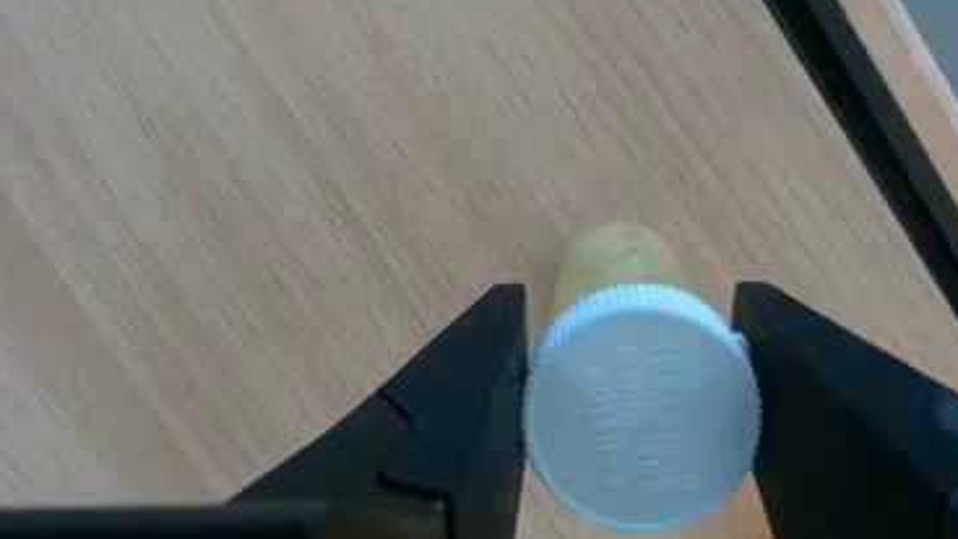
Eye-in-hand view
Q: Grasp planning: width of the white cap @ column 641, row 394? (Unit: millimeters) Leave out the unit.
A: 25
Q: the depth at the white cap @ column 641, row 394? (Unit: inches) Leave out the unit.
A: 3.6
